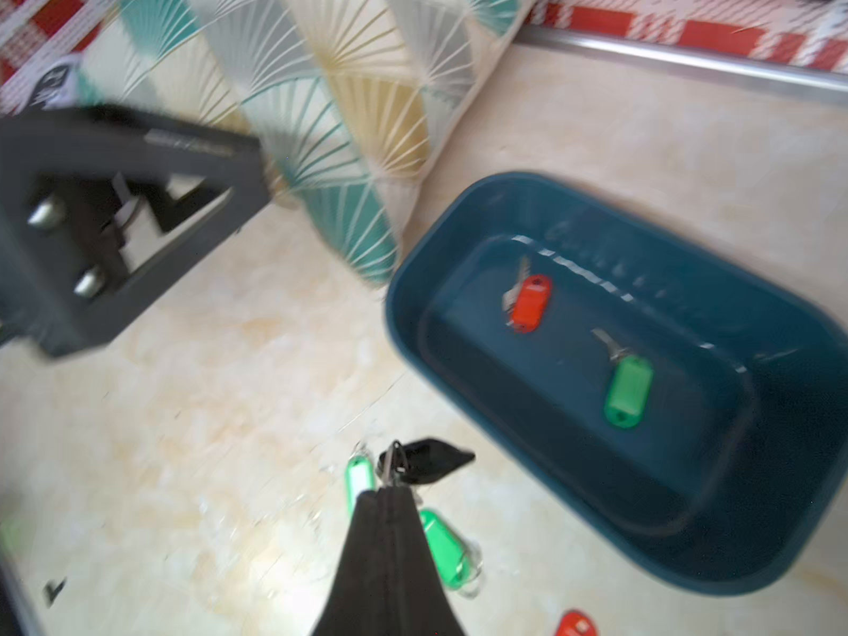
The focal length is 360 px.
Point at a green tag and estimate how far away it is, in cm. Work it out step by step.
Pixel: (634, 371)
Opposite edges: (618, 426), (638, 357)
Span in pixels = sqrt((638 - 618)^2 + (426 - 357)^2) = 72 px
Physical span: about 4.9 cm
Distance from the camera = focal length * physical span / span in pixels = 360 * 4.9 / 72 = 24.5 cm
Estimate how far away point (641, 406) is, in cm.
24.8
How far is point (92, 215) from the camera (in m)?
0.114
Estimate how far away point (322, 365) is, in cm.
32.6
